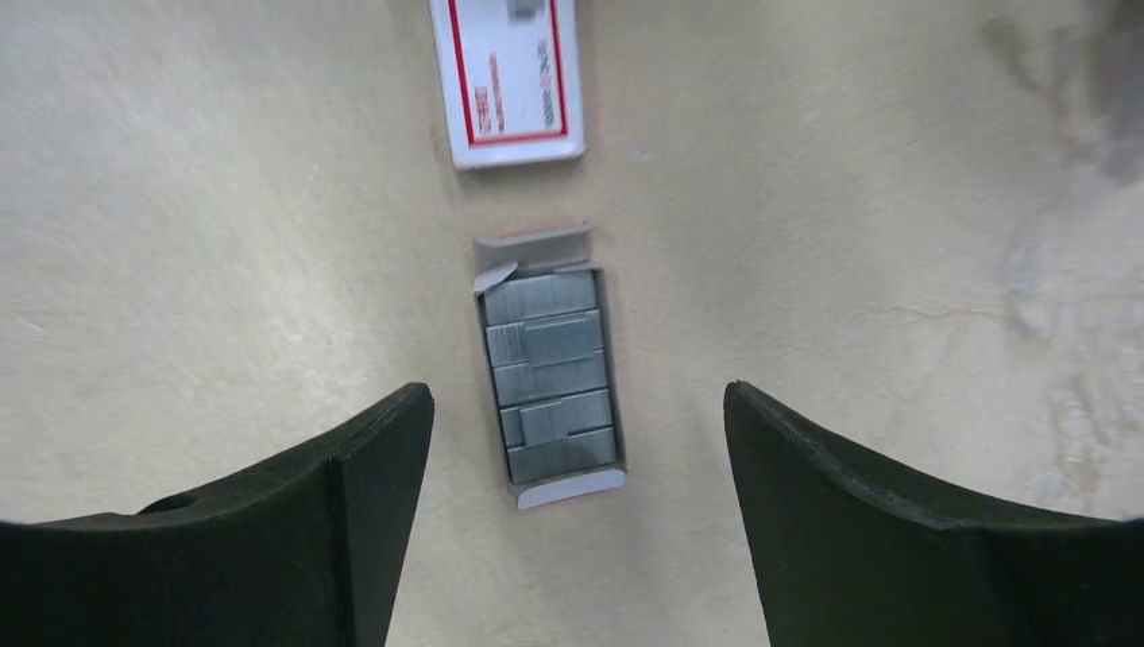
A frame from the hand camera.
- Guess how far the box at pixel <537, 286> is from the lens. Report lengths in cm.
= 17.9
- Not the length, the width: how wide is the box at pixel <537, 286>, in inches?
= 1.5
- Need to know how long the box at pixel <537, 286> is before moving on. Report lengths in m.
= 0.086
